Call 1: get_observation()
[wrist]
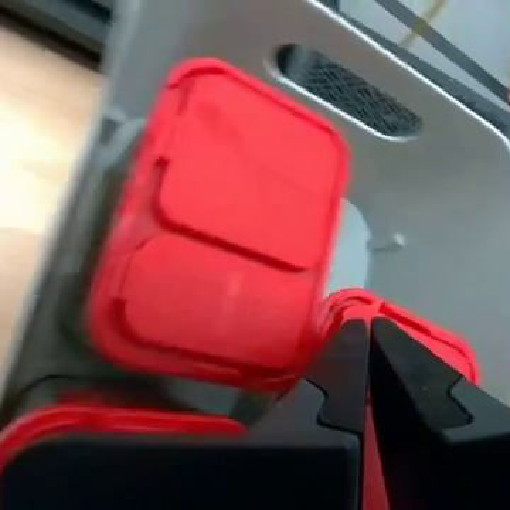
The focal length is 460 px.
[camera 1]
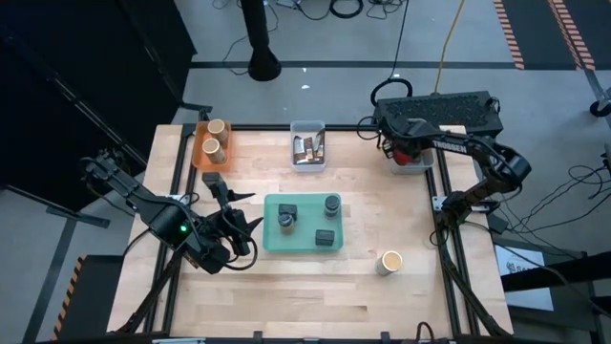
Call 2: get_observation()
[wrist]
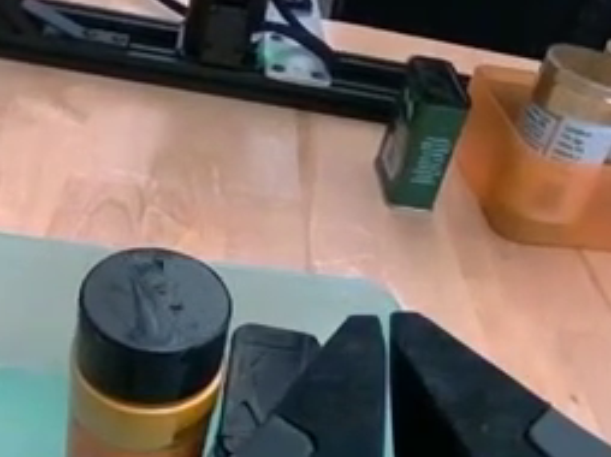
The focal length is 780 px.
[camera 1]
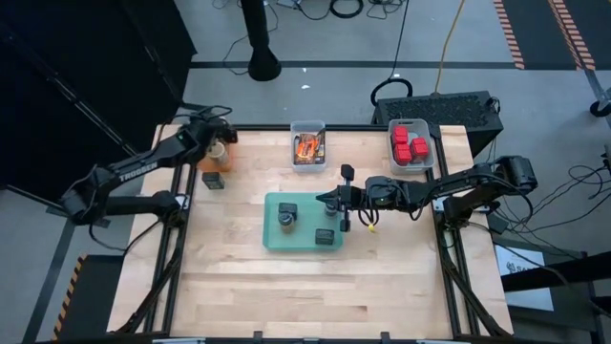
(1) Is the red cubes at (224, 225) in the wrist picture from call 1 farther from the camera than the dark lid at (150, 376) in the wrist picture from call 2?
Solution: no
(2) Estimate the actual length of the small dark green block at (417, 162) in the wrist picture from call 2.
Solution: 9.5 cm
